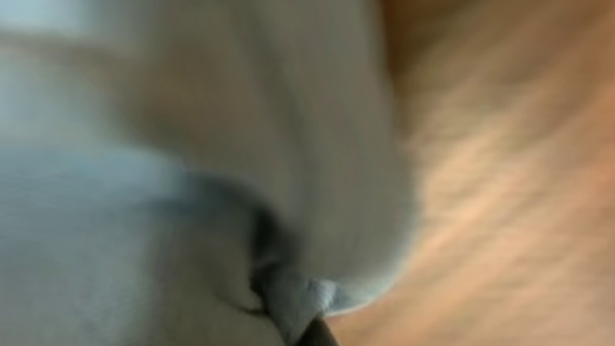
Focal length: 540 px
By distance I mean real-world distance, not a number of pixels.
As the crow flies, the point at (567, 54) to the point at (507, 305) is 45 mm.
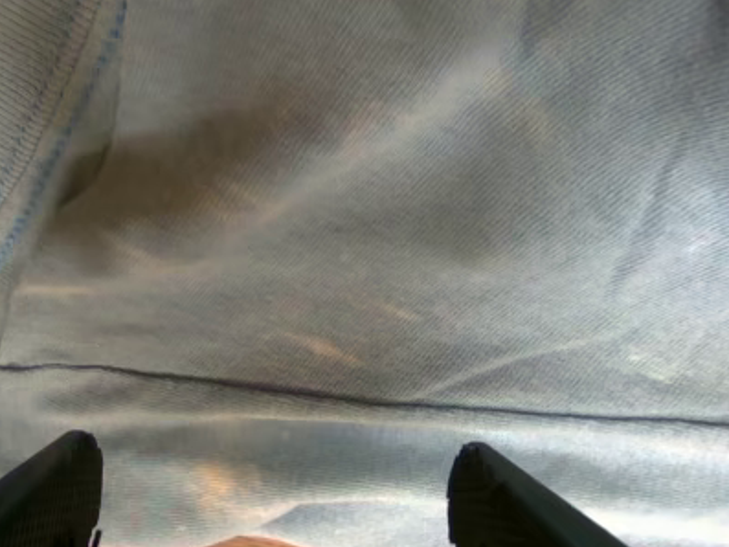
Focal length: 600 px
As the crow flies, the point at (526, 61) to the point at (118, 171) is 77 mm.
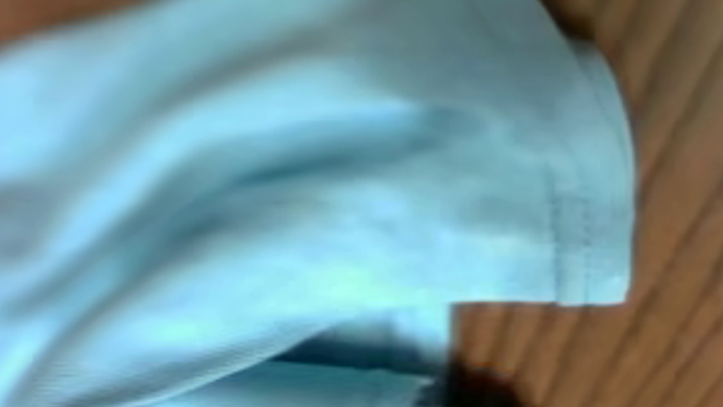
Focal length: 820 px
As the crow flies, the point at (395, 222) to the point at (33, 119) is 85 mm.
